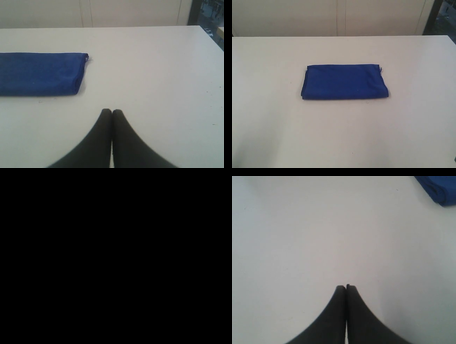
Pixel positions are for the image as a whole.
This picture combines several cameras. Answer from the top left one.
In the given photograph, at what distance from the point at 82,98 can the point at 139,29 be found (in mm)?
407

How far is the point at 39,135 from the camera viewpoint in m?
0.300

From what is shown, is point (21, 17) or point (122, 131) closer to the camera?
point (122, 131)

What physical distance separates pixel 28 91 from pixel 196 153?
1.108 ft

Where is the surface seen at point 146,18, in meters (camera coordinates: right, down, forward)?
(0.196, -0.325, 0.965)

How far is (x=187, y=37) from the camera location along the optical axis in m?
0.584

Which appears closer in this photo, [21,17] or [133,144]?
[133,144]

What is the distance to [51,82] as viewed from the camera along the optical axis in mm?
385

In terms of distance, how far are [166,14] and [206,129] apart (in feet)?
2.622

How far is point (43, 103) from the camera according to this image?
36.4 centimetres

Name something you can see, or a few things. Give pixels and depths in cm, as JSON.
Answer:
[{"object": "blue towel", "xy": [40, 73], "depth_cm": 41.7}]

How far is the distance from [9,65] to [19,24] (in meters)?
0.652

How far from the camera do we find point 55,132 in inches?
12.01

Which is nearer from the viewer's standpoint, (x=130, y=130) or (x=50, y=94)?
(x=130, y=130)

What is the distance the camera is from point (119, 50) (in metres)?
0.534

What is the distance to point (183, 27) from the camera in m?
0.655

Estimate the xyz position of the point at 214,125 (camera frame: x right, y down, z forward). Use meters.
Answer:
(0.178, 0.085, 0.299)

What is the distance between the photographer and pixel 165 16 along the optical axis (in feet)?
3.155
